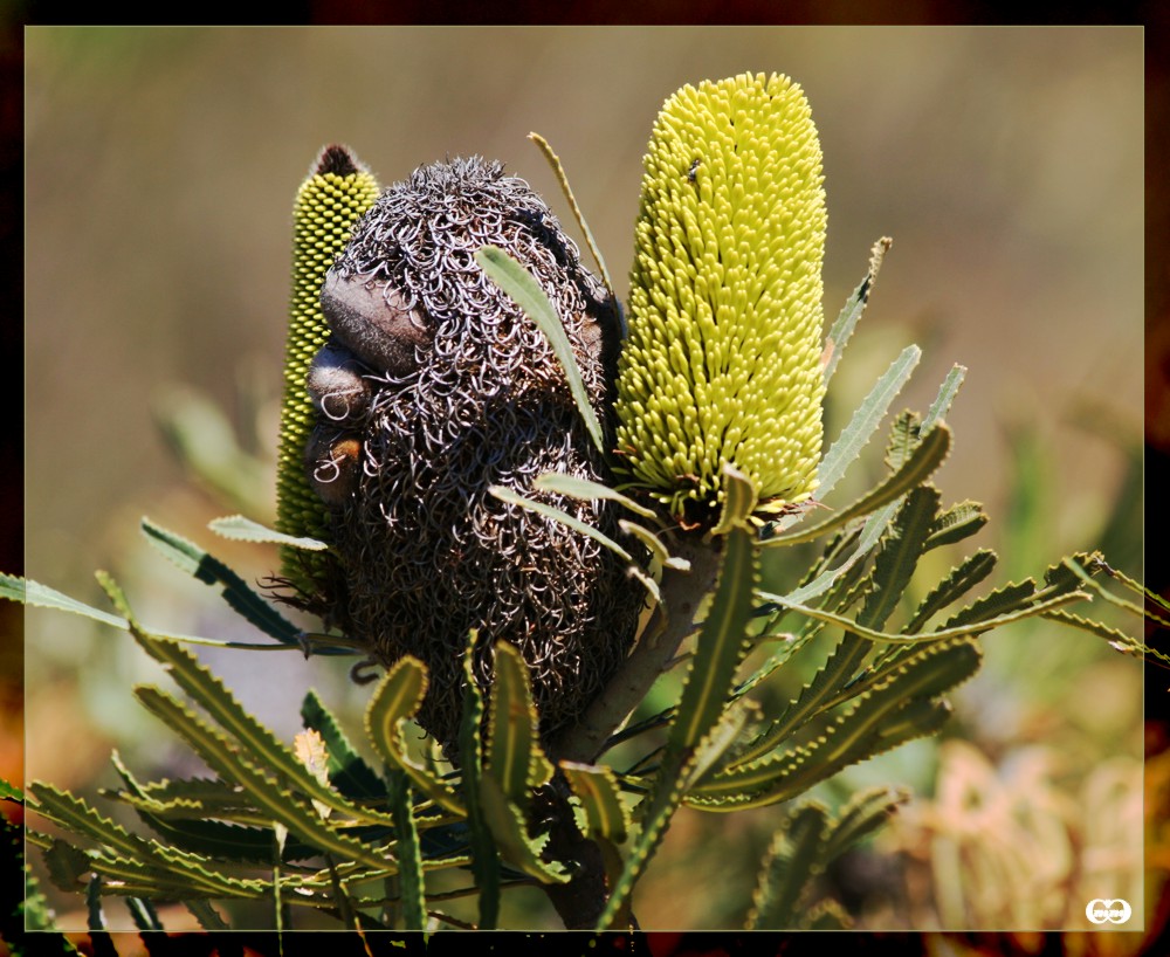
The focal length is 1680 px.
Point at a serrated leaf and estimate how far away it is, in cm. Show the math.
Position in the image: (695, 704)
Edge pixels: (604, 929), (751, 536)
Size in pixels = √((751 - 604)² + (929 - 536)²) = 420 px
Physical size ≈ 10.5 cm
Distance = focal length · physical size / size in pixels = 1680 · 10.5 / 420 = 42.0 cm
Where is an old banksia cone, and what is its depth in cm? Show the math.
Position in the image: (460, 439)
Edge pixels: (432, 167), (451, 752)
Size in pixels = √((451 - 432)² + (752 - 167)²) = 585 px
Physical size ≈ 16.9 cm
Distance = focal length · physical size / size in pixels = 1680 · 16.9 / 585 = 48.5 cm
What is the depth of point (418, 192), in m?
0.505
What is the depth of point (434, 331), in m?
0.484
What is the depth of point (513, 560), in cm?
48.2
